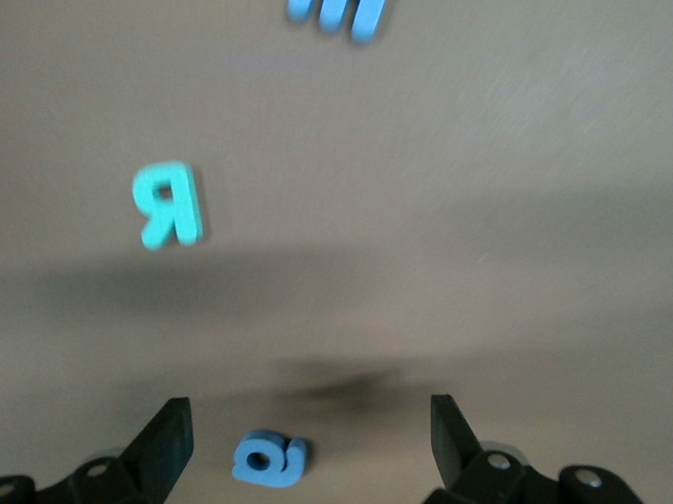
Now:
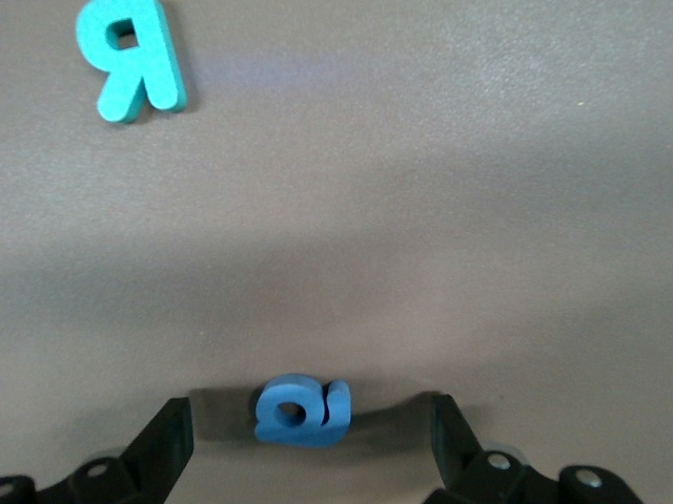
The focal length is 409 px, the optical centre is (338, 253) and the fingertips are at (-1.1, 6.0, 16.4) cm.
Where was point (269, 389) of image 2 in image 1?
[245, 442]
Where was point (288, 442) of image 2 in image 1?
[256, 481]
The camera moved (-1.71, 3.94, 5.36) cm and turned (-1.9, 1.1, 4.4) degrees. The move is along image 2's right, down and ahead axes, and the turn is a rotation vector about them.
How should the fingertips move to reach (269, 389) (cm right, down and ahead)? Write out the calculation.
Same point in image 1: (245, 442)
Lens distortion: small
Corrected for the turn = (245, 442) rotated by (1.9, -1.1, -4.4) degrees = (252, 433)
Disparity in y = 433 - 389 = 44 px
Pixels from centre = 433 - 253 = 180 px
Depth = (focal length × move down - pixels from centre × move ahead) / disparity = (409 × 3.94 - 180 × 5.36) / 44 = (1611.46 - 964.8) / 44 = 646.66 / 44 = 14.7 cm
Right of the camera = (x - centre x) × depth / focal length = (269 - 338) × 14.7 / 409 = -2.5 cm
Down from the camera = (y - centre y) × depth / focal length = (389 - 253) × 14.7 / 409 = 4.9 cm
Offset = (right, down, depth) - fingertips = (-2.5, 4.9, 14.7) - (-1.1, 6.0, 16.4) = (-1.4, -1.1, -1.7) cm
Would closing now pinch that exact spot? maybe
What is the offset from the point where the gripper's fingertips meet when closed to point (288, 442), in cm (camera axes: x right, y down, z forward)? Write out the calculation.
Same point in image 1: (256, 481)
Lens distortion: small, but the shift is too small to rely on once the turn is undone
Depth by eye ≈ 14.4 cm
Right of the camera = (x - centre x) × depth / focal length = (288 - 338) × 14.4 / 409 = -1.8 cm
Down from the camera = (y - centre y) × depth / focal length = (442 - 253) × 14.4 / 409 = 6.7 cm
Offset = (right, down, depth) - fingertips = (-1.8, 6.7, 14.4) - (-1.1, 6.0, 16.4) = (-0.7, 0.7, -2.0) cm
Would closing now pinch that exact spot? yes
